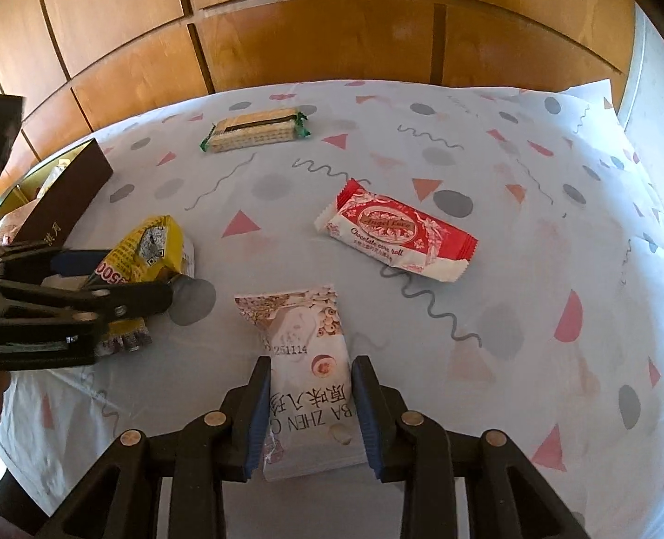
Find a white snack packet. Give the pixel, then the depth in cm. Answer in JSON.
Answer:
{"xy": [304, 373], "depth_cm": 11.2}

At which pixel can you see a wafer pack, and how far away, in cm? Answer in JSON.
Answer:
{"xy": [253, 131], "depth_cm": 24.6}

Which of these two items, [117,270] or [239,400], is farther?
[117,270]

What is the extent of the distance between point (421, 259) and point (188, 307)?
13.3cm

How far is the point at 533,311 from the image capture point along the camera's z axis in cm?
13.8

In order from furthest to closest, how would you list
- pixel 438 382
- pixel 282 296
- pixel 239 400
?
pixel 282 296
pixel 438 382
pixel 239 400

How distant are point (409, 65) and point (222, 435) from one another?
498 mm

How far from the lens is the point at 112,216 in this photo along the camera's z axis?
210mm

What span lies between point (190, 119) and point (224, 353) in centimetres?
34.6

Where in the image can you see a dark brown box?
[68, 195]

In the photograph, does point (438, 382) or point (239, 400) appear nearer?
point (239, 400)

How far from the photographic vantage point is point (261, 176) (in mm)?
222

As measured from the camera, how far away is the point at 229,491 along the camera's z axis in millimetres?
89

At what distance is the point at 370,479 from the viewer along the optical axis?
0.307 feet

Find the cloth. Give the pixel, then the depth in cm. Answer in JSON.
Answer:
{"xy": [551, 289], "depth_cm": 14.7}

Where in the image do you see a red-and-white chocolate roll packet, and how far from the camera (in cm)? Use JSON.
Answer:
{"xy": [395, 236], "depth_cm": 15.6}

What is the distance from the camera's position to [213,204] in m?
0.20

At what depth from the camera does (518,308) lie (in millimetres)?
140

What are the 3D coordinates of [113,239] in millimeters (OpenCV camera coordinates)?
(-185, -29, 191)

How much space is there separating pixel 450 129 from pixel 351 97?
0.13 meters

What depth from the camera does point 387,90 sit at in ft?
1.10

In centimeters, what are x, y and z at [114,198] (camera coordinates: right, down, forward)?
(-22.6, -8.0, 23.0)
